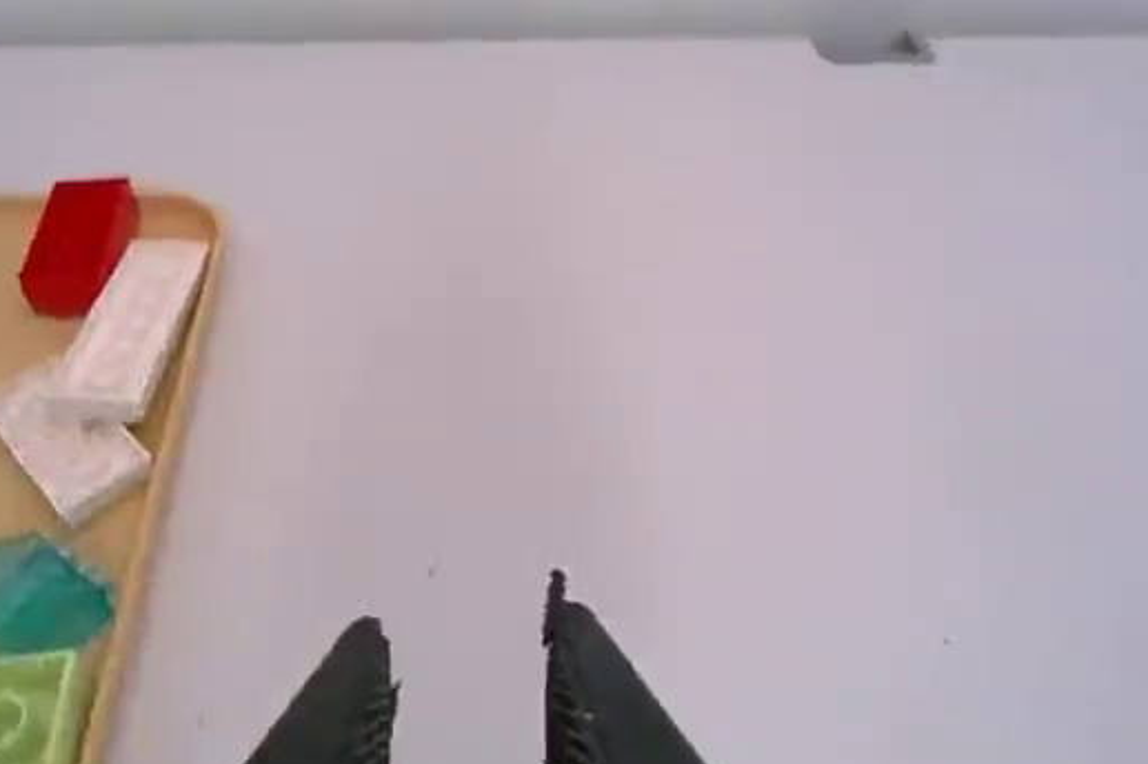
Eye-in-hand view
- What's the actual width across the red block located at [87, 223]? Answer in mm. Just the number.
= 35
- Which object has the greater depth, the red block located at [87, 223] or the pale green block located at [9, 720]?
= red block
